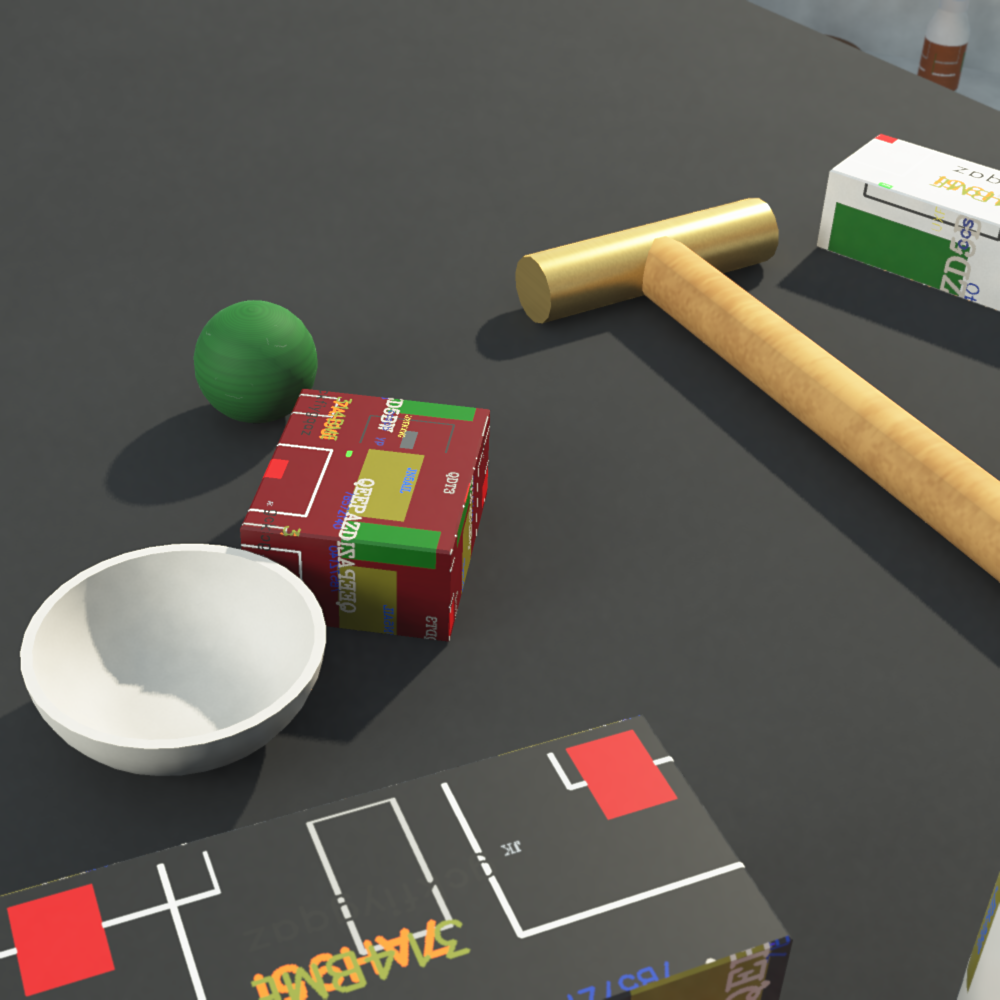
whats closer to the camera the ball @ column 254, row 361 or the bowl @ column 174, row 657 bowl
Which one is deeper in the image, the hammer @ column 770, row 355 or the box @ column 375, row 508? hammer
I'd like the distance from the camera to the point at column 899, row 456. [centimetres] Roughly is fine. 53
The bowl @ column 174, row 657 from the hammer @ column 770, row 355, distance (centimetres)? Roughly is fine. 24
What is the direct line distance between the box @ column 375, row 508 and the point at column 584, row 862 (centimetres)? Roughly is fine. 16
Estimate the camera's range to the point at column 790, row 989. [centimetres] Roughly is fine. 39
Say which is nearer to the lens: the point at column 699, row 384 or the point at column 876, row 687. point at column 876, row 687
